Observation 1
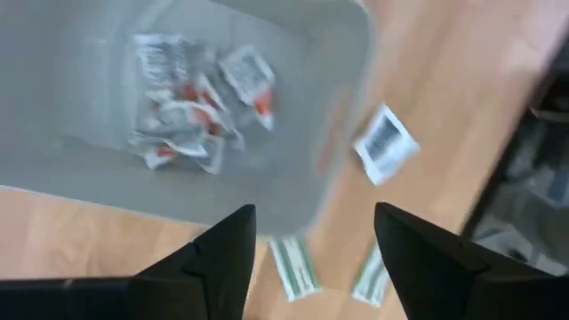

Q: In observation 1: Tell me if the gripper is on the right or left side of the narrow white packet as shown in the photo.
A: left
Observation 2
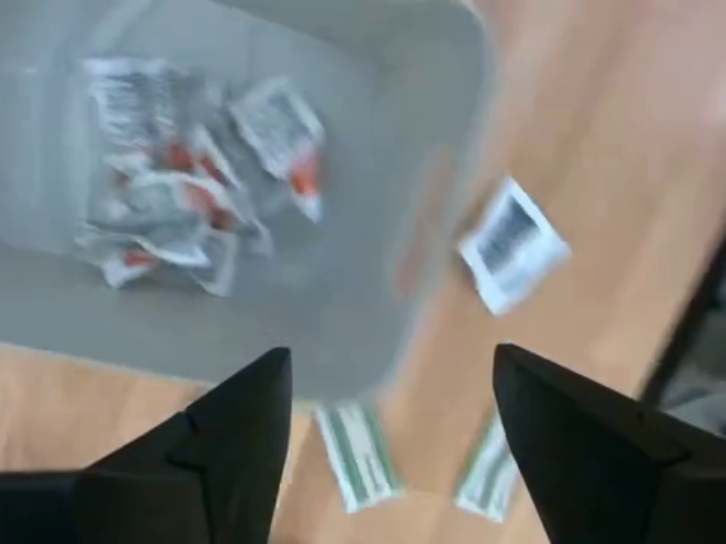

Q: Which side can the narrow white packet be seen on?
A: right
